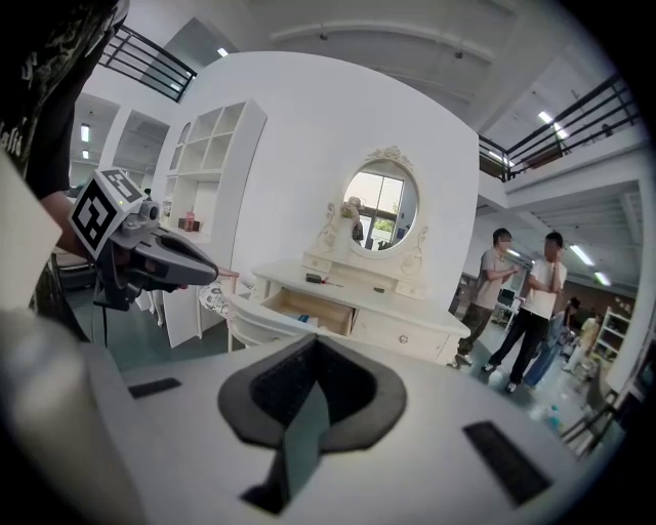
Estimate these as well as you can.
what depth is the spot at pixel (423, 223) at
approximately 31.7 inches

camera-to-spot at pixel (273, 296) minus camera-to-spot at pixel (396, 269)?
approximately -12.5 inches

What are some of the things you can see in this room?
Vanity table, oval mirror, shelves, chair, people, railings, ceiling lights, hand-held gripper

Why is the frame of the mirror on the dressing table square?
The mirror's frame isn't square; it is oval with ornate decoration.

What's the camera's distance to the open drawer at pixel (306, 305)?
approximately 26.6 inches

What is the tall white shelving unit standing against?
A white wall

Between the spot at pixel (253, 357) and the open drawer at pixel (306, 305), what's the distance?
approximately 24.5 inches

